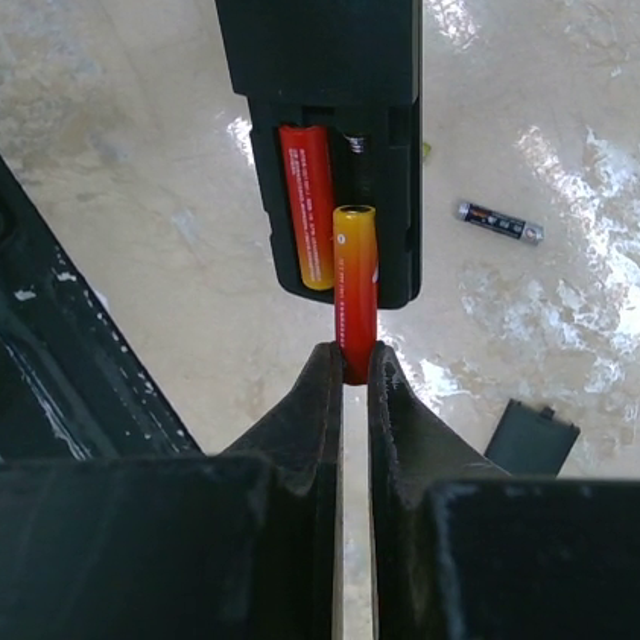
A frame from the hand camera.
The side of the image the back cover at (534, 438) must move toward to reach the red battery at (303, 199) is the left.
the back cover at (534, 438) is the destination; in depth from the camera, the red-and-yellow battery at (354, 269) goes farther
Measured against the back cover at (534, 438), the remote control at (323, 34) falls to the left in the image.
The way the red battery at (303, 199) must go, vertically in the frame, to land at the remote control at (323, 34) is up.
